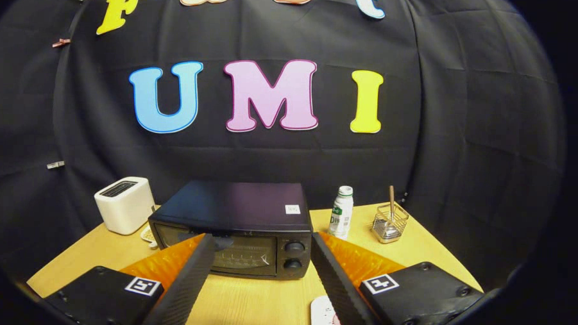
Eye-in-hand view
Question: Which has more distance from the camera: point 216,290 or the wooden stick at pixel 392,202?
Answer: The wooden stick at pixel 392,202.

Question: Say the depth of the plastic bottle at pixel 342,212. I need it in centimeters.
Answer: 54.2 centimeters.

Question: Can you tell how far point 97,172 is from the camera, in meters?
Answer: 0.665 meters.

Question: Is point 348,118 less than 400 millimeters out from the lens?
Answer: No.

